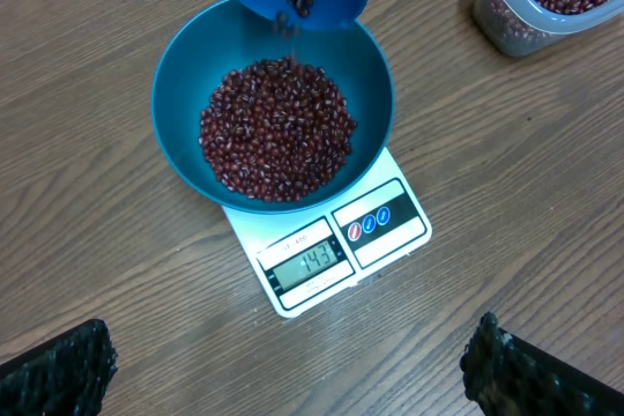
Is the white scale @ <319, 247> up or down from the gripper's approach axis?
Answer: down
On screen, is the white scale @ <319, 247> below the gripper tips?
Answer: no
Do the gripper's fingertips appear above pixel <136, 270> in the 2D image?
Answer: no
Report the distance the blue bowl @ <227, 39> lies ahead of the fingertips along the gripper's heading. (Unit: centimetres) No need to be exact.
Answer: 26
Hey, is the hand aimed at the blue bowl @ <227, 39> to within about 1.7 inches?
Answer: no
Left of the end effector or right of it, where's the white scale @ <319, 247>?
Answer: right
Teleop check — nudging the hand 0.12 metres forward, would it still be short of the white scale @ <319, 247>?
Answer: yes
